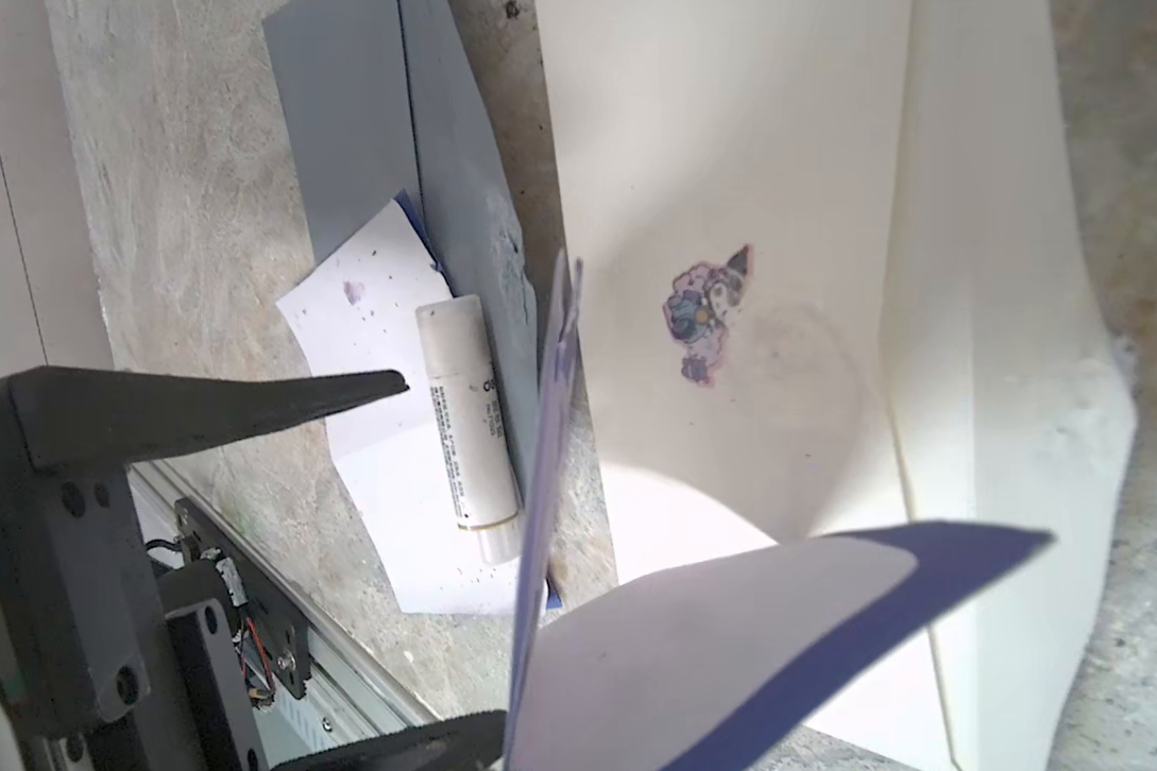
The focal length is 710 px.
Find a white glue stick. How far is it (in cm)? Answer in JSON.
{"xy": [448, 324], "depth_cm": 26.8}
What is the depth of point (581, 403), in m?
0.253
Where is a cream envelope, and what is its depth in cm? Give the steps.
Position in the image: (846, 342)
Edges: (583, 353), (1081, 263)
Span in the image = sqrt((1081 - 583)^2 + (353 - 263)^2) = 506 px
True span: about 13.1 cm
Distance from the camera = focal length * true span / span in the image = 710 * 13.1 / 506 = 18.4 cm
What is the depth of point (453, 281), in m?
0.290
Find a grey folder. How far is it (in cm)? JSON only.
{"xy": [385, 116], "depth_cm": 28.7}
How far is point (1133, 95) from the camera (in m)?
0.131
